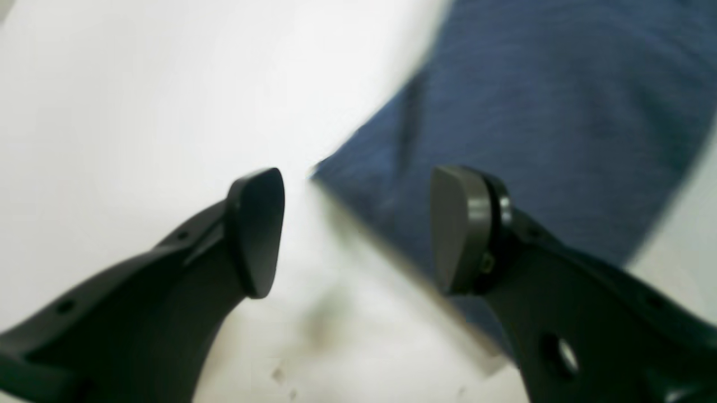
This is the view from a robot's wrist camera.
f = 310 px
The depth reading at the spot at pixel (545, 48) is 19.1cm.
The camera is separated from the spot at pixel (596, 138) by 18.1cm.
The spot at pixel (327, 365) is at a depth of 20.1cm.
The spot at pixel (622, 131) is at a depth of 17.8cm.
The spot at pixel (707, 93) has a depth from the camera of 16.8cm.
